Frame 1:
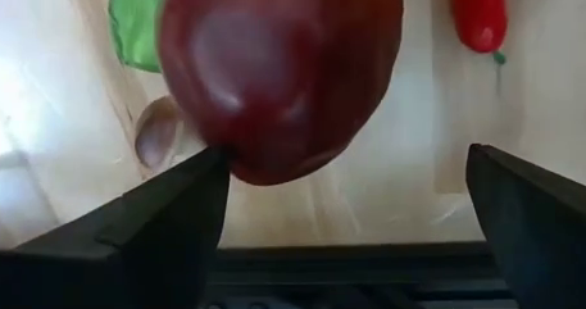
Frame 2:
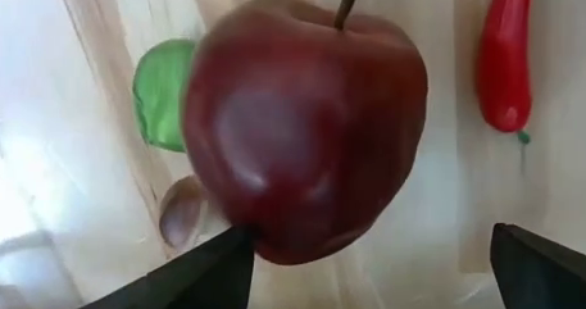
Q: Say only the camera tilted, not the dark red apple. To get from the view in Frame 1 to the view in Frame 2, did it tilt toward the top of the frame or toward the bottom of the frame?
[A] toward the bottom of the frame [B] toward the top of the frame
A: B
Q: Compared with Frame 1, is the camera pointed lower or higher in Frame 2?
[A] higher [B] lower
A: A
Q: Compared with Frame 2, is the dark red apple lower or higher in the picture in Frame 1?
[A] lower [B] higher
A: B
